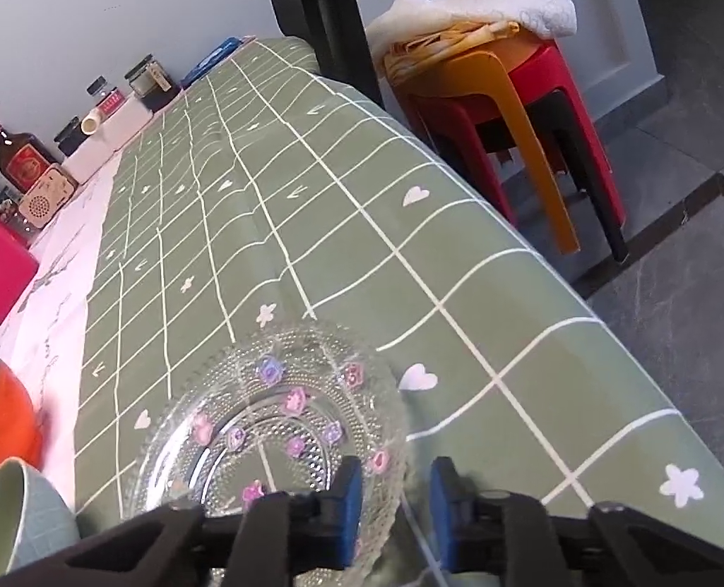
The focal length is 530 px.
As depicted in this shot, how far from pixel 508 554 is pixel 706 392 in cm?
94.0

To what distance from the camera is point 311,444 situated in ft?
0.679

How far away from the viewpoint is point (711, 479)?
4.66 inches

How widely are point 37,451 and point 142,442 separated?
143 mm

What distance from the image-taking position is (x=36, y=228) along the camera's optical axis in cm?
89.2

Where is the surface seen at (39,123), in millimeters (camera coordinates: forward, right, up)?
(882, -648, 355)

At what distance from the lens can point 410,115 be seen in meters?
0.942

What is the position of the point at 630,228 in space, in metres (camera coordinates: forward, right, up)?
(1.107, 0.613, 0.161)

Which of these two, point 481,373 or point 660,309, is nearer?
point 481,373

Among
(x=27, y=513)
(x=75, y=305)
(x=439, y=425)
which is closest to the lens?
(x=439, y=425)

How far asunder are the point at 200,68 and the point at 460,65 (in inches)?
18.59

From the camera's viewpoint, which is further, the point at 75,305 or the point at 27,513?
the point at 75,305

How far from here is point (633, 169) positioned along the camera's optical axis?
1.211 meters

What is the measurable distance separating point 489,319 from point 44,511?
0.233 metres

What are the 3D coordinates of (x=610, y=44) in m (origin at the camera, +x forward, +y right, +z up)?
(1.190, 0.642, 0.682)

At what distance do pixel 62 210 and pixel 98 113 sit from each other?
0.190 m

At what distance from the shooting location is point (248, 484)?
0.210 m

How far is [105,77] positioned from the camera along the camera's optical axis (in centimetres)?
88.8

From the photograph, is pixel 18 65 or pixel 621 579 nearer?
pixel 621 579

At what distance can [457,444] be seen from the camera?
0.171 meters

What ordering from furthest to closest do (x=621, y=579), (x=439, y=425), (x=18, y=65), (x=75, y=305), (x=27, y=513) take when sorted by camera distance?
(x=18, y=65), (x=75, y=305), (x=27, y=513), (x=439, y=425), (x=621, y=579)

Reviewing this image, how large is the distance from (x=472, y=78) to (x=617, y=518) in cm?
81.6

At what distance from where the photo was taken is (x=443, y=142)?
0.954 metres
